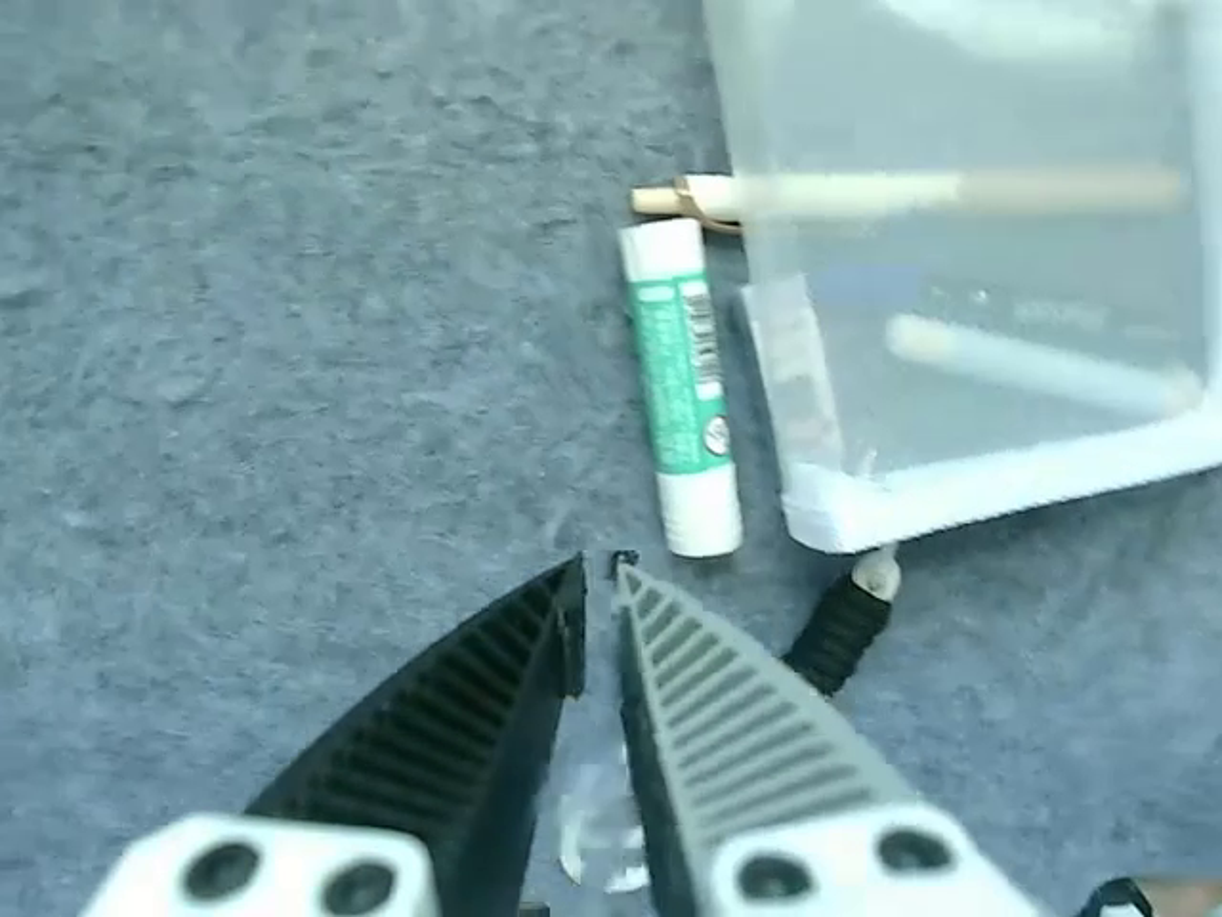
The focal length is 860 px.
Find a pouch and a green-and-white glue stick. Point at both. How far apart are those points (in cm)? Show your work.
Pouch: at (993, 287), depth ≈ 22.4 cm
Green-and-white glue stick: at (682, 392), depth ≈ 20.9 cm
Difference in the image plane ≈ 8.6 cm
Depth difference = 22.4 - 20.9 = 1.5 cm
Distance = sqrt(difference in the image plane^2 + depth difference^2) = sqrt(8.6^2 + 1.5^2) = 8.7 cm
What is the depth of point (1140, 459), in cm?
20.1
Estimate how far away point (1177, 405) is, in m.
0.227
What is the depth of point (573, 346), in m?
0.224
